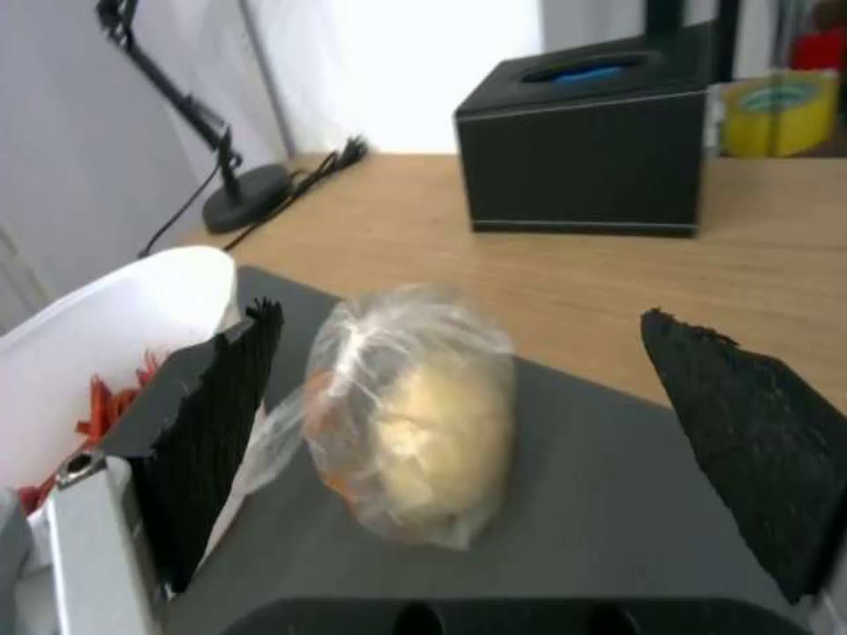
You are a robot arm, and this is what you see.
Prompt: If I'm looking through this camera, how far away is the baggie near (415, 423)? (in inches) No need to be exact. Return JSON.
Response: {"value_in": 8}

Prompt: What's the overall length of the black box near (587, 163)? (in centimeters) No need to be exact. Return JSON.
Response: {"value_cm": 19}

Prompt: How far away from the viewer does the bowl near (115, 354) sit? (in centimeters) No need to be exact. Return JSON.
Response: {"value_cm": 37}

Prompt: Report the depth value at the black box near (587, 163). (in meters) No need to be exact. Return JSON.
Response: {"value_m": 0.35}

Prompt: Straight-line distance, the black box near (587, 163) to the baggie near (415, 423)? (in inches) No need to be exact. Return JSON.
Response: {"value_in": 9}

